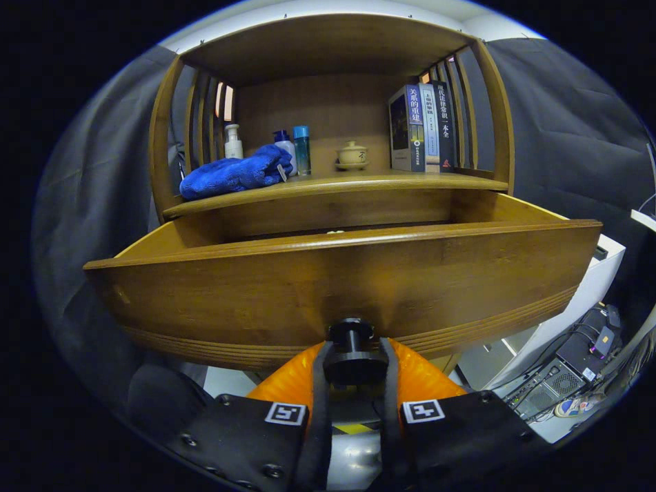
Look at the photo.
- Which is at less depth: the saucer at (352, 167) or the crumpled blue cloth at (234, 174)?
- Looks like the crumpled blue cloth.
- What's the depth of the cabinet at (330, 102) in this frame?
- It's roughly 53.0 cm from the lens.
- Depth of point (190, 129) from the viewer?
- Approximately 33.8 cm.
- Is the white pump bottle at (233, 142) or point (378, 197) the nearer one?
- It's point (378, 197).
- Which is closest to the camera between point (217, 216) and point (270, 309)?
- Point (270, 309) sits closer.
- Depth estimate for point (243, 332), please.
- It's roughly 14.7 cm from the lens.
